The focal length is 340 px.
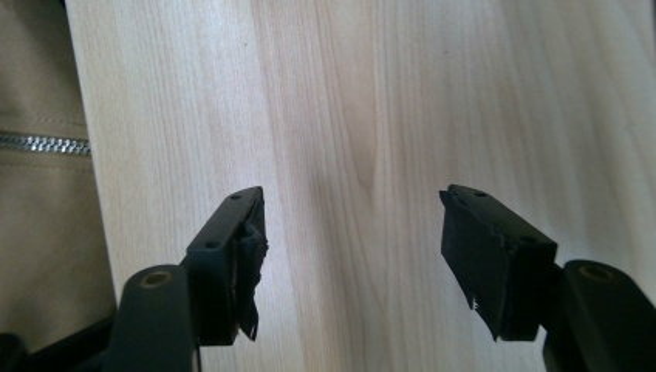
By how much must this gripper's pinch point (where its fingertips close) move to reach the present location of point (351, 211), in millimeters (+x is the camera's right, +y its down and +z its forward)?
(2, 5, 35)

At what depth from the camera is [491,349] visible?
0.147m

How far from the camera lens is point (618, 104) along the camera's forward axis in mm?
141

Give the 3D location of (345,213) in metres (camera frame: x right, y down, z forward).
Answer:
(0.008, 0.012, 0.148)

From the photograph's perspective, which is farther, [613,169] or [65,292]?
[65,292]

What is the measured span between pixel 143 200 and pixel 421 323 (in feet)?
0.448

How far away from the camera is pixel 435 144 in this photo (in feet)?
0.477

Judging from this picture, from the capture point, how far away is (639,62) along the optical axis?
140 millimetres

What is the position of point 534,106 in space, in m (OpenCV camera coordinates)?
(0.089, -0.034, 0.143)

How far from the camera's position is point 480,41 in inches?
5.64

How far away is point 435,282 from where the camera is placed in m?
0.147

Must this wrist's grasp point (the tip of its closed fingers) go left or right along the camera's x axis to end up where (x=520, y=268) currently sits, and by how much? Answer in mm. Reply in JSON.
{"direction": "right", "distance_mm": 30}

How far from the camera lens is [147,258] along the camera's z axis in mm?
153

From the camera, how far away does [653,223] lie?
0.464 feet

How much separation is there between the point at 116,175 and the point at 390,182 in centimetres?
12.4

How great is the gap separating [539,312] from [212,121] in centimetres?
13.6

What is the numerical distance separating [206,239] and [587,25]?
0.171 metres

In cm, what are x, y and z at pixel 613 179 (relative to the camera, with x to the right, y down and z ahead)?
(12.2, -0.3, 14.2)

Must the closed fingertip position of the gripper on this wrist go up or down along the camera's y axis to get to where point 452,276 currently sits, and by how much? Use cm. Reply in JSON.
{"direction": "down", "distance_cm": 3.3}

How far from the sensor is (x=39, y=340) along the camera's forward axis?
0.162 m

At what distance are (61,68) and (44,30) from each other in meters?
0.019

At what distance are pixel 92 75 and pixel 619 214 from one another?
0.240m

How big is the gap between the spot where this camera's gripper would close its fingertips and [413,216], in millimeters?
45
